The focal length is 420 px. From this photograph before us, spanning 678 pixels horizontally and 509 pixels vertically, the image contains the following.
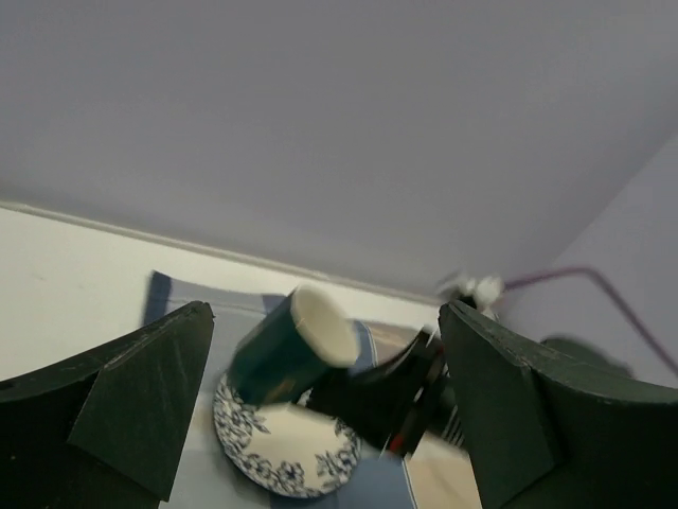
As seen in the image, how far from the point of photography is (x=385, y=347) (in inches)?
30.80

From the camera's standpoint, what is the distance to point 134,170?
2.218 ft

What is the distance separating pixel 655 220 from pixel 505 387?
97.6 cm

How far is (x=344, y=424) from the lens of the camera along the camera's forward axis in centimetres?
36.4

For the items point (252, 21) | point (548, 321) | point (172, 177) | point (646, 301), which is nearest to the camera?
point (252, 21)

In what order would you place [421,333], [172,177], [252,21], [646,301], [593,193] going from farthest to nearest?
[593,193], [646,301], [172,177], [252,21], [421,333]

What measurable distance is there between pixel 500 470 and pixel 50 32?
69.7 centimetres

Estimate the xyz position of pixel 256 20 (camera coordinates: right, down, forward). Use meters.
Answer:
(-0.118, -0.333, 0.571)

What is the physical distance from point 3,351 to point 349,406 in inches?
16.26

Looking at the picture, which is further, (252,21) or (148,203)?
(148,203)

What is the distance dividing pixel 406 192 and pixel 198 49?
43.4 centimetres

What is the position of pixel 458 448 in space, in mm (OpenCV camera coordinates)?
(91, 147, 324)

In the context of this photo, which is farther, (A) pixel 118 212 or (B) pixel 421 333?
(A) pixel 118 212

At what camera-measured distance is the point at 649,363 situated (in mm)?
797

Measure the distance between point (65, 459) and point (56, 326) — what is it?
0.556 m

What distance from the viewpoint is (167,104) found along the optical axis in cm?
62.0

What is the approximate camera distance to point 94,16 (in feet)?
1.748

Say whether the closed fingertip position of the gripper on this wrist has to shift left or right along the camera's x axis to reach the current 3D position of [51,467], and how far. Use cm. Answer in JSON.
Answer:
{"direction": "left", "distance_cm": 4.3}

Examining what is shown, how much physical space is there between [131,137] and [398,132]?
1.432 ft

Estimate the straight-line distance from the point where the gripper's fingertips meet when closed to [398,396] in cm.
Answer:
21.8

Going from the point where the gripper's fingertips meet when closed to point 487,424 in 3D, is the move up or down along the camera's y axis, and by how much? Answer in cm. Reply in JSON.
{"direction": "down", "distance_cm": 2.5}

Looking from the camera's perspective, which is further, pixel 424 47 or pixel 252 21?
pixel 424 47

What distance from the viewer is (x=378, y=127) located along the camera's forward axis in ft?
2.337

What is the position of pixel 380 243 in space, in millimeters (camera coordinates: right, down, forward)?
(83, -37, 886)

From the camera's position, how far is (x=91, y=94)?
0.591m

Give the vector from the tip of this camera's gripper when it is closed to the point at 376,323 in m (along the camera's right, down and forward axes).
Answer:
(0.075, 0.111, 0.682)

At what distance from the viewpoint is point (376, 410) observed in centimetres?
34.9
